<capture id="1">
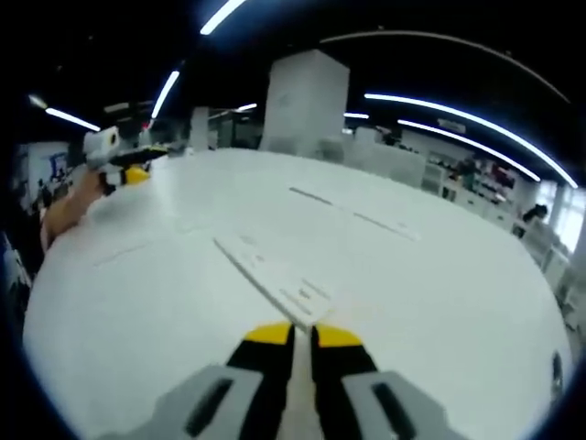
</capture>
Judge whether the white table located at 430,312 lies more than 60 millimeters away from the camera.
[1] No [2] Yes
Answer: [2]
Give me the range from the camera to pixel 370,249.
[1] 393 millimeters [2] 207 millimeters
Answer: [2]
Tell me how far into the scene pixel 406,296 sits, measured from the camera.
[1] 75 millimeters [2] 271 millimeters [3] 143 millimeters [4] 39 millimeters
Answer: [3]
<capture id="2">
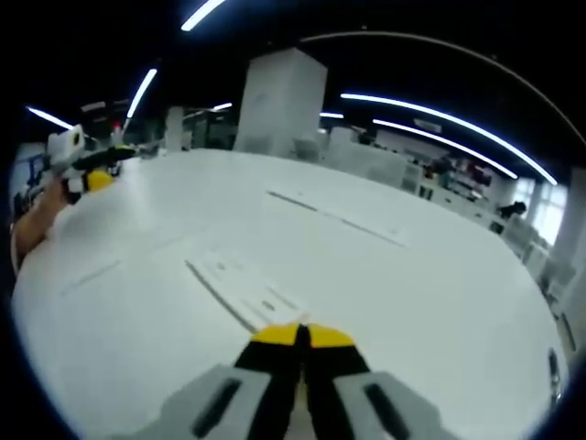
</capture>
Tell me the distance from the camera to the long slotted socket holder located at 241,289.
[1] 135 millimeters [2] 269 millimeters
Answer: [1]
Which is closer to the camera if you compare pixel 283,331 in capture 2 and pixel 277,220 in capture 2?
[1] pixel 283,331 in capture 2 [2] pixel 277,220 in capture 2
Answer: [1]
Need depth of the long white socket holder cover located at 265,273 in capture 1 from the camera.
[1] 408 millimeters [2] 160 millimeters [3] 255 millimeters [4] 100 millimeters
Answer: [2]
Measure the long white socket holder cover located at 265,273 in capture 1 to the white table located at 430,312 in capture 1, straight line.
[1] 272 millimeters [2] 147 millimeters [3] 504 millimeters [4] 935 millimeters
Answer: [2]
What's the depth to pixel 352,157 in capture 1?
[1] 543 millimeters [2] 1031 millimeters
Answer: [2]
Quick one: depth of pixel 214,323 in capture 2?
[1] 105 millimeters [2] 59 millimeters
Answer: [1]
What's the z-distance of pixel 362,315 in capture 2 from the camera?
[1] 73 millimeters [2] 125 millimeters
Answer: [2]
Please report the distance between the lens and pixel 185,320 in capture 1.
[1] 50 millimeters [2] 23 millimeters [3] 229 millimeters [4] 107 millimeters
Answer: [4]
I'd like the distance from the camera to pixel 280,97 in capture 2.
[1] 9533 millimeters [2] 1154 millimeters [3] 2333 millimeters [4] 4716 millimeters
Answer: [3]
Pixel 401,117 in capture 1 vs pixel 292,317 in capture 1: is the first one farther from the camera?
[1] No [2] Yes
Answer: [2]
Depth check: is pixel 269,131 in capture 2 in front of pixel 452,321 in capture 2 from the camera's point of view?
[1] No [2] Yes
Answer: [1]
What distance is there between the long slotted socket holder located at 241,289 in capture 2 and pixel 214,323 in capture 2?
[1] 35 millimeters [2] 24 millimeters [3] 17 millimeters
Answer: [1]
